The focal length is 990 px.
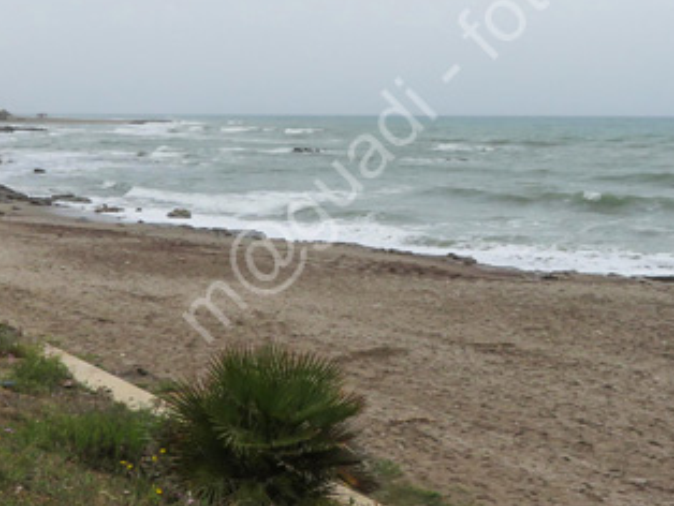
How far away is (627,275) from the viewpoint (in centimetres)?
2013

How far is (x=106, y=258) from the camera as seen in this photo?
64.1 ft

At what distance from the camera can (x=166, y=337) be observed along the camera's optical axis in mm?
12126

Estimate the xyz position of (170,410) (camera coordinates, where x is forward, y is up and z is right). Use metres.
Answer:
(7.28, -1.11, -1.17)

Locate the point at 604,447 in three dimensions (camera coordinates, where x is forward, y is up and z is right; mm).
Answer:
(8564, -1652, 2299)

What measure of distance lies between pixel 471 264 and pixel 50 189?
23346 millimetres

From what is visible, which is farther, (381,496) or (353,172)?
(353,172)

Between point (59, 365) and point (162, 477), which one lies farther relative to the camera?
point (59, 365)

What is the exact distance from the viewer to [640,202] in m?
33.9

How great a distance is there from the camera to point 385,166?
55378 mm

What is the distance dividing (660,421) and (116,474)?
221 inches

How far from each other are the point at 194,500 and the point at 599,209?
2921 cm

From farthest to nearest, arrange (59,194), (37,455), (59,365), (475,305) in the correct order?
(59,194) > (475,305) > (59,365) > (37,455)

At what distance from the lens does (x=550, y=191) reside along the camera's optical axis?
124 feet

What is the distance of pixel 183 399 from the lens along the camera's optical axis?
19.8ft

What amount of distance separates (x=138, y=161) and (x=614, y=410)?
53264 millimetres

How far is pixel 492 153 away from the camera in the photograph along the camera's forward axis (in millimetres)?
67516

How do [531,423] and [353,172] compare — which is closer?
[531,423]

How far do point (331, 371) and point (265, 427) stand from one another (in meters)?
0.55

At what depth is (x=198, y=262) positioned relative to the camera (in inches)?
773

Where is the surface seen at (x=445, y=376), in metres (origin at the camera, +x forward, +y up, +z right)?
(10.86, -1.32, 1.19)

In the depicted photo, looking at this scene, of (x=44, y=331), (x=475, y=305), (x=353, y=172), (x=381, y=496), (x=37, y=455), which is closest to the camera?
(x=37, y=455)

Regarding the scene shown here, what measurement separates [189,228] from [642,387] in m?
18.4
